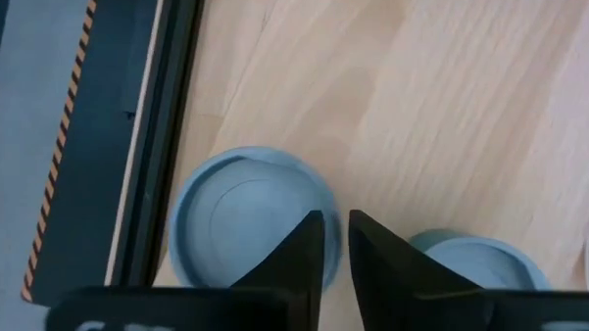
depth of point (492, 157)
15.8cm
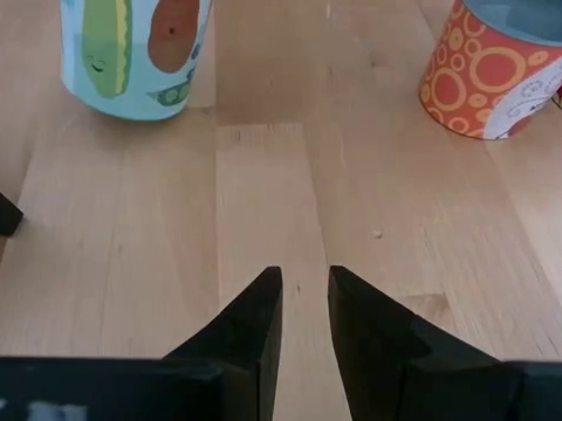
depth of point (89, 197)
17.5cm
